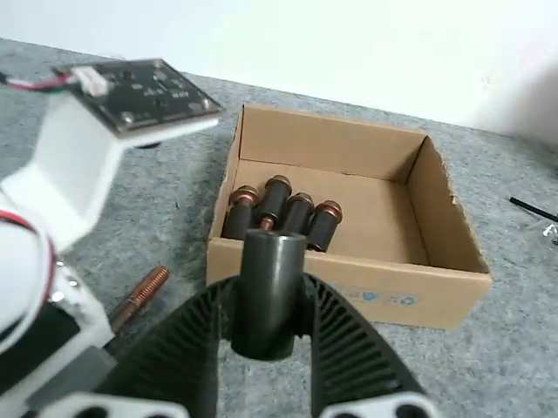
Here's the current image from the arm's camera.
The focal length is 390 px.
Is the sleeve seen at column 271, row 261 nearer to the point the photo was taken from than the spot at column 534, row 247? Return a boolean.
true

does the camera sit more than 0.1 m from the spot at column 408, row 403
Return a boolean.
false

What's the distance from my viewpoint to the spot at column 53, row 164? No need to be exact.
The camera is separated from the spot at column 53, row 164 by 0.13 m.

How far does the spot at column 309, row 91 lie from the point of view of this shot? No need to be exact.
The camera depth at the spot at column 309, row 91 is 0.44 m.

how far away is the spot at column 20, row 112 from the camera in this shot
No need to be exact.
In camera coordinates, the spot at column 20, row 112 has a depth of 0.33 m.

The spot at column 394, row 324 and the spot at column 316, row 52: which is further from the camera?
From the camera's viewpoint, the farther of the spot at column 394, row 324 and the spot at column 316, row 52 is the spot at column 316, row 52.

